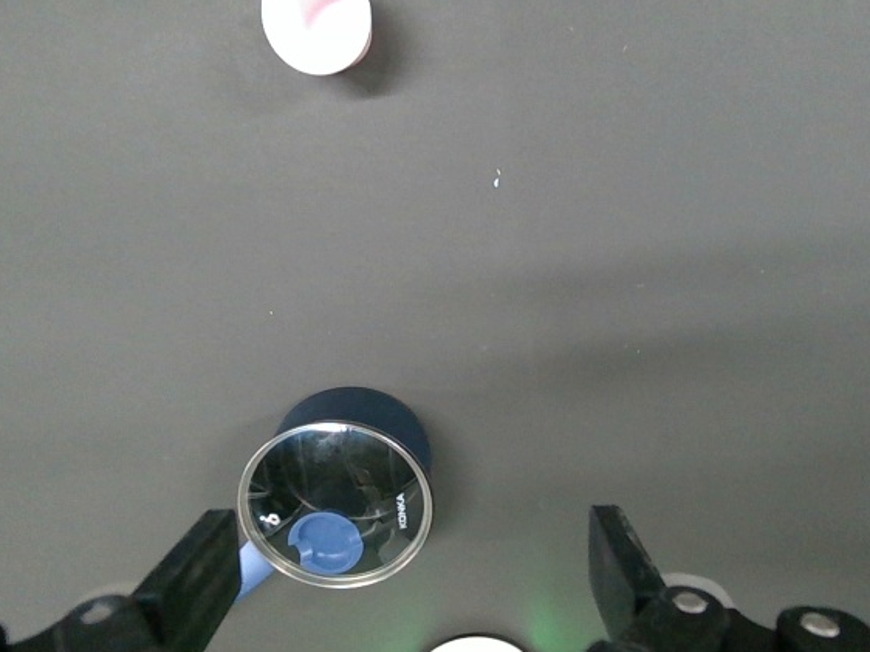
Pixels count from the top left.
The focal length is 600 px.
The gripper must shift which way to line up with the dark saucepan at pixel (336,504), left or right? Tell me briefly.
Should be left.
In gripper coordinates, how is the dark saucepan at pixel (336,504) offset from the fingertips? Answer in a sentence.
Go 9.4 cm to the left, 13.2 cm down and 35.4 cm forward.
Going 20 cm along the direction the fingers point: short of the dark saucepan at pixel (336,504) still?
Yes.
